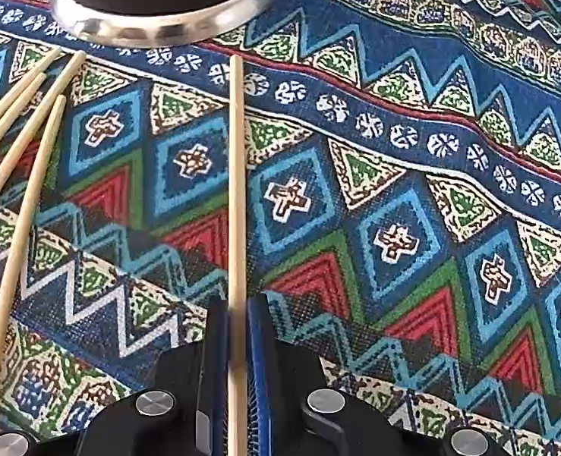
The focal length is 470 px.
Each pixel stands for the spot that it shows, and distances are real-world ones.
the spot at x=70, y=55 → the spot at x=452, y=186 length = 0.162 meters
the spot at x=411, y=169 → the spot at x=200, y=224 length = 0.076 meters
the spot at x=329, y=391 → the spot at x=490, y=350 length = 0.078 meters
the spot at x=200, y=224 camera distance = 0.144 meters
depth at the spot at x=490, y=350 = 0.132 meters
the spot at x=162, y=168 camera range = 0.153 meters
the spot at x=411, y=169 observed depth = 0.160 meters
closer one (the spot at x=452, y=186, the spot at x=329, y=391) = the spot at x=329, y=391
